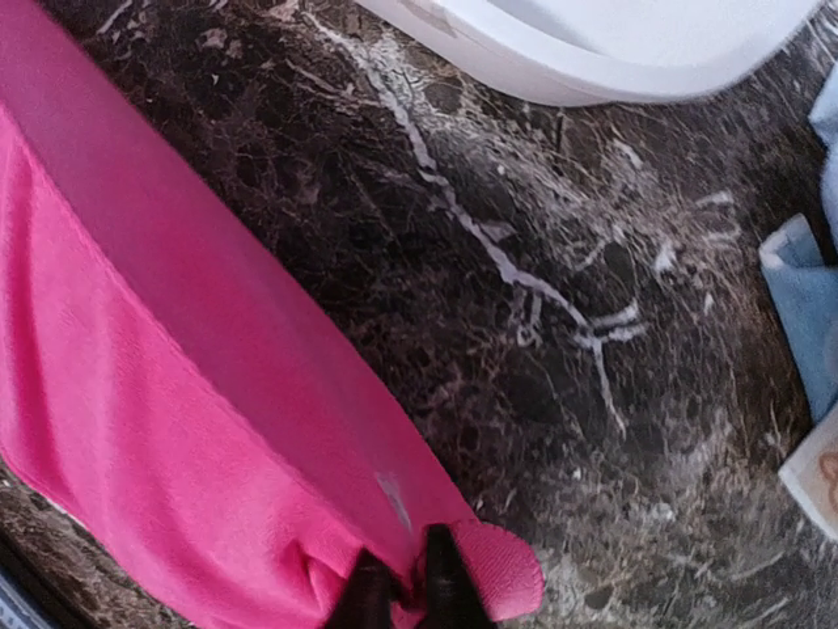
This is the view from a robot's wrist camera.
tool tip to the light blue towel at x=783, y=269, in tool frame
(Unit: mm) 170 millimeters right; 40 millimeters up; 86 millimeters forward
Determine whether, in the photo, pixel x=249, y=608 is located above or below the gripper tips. below
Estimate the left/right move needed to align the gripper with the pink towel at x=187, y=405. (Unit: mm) 88 millimeters left
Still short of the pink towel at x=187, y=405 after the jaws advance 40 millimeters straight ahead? yes
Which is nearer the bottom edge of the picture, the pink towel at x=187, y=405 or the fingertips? the fingertips
